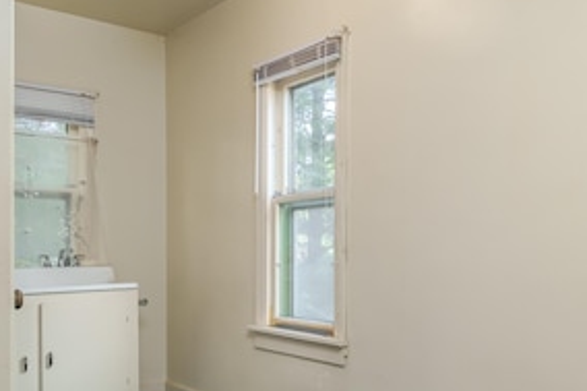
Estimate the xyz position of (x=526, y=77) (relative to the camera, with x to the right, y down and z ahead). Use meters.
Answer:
(0.82, -0.41, 1.99)

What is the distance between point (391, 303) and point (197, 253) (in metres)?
1.87

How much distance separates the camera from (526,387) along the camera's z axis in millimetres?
1890

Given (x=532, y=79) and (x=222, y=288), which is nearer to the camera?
(x=532, y=79)

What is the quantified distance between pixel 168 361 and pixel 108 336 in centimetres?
73

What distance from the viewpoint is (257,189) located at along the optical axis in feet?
11.2

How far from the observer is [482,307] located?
2072 millimetres

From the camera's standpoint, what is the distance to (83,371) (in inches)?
142

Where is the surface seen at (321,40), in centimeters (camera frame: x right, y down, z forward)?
(16, -74, 296)

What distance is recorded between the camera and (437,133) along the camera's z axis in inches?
91.3

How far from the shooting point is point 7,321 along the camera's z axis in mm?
1591

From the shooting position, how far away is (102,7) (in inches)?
160

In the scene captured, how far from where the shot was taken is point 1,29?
5.38ft

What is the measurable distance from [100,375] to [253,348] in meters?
0.95

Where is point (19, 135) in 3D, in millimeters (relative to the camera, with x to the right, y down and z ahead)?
(-1635, -342, 4081)

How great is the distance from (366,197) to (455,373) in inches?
34.8

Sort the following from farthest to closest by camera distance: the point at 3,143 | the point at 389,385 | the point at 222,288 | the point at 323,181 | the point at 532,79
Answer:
the point at 222,288 → the point at 323,181 → the point at 389,385 → the point at 532,79 → the point at 3,143

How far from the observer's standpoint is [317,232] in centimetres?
309

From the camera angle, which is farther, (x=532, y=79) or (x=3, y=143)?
(x=532, y=79)

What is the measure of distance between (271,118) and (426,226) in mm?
1376

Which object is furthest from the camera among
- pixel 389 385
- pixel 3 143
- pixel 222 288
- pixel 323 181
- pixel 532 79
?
pixel 222 288

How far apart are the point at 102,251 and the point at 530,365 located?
312 cm

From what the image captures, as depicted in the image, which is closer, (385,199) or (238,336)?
(385,199)
